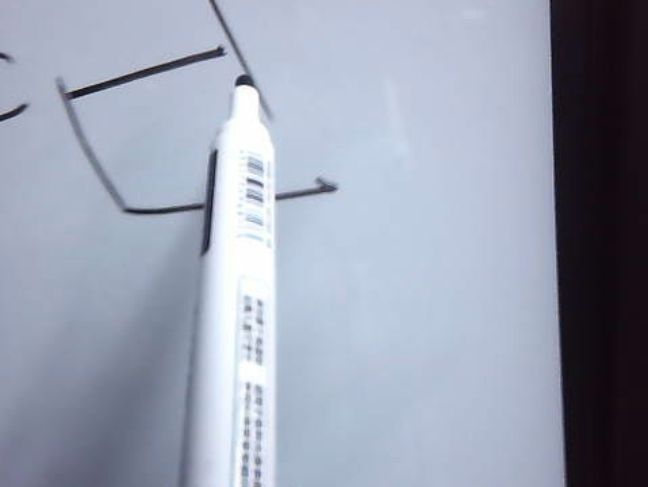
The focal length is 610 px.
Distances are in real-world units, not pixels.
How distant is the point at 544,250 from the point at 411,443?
113 millimetres

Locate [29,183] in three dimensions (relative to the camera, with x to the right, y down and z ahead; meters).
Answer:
(-0.113, -0.023, 0.231)

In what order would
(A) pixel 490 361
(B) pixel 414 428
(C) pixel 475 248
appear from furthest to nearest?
1. (B) pixel 414 428
2. (A) pixel 490 361
3. (C) pixel 475 248

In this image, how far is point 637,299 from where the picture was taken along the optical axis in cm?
22.2

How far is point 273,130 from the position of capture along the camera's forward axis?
21.5cm

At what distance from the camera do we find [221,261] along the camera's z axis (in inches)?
4.48

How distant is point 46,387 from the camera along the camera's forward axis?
28.4 centimetres

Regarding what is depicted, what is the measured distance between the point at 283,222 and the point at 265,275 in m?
0.118

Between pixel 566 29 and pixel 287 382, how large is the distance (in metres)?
0.174

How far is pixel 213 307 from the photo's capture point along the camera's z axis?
10.8cm

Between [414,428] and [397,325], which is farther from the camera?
[414,428]

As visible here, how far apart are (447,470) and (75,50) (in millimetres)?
241

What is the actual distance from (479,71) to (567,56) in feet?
0.085

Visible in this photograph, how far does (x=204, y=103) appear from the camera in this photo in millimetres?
212

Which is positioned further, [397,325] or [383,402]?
[383,402]

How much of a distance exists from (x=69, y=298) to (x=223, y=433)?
18.9cm

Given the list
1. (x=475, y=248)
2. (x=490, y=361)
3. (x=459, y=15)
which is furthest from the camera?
(x=490, y=361)

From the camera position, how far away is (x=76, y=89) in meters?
0.212

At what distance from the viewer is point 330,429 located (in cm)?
28.6

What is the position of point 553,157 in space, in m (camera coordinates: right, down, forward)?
(0.077, -0.029, 0.213)

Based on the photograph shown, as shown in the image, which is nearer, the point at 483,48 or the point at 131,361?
the point at 483,48

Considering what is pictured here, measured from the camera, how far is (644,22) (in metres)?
0.177

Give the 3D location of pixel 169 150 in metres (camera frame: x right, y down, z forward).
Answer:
(-0.056, -0.033, 0.221)
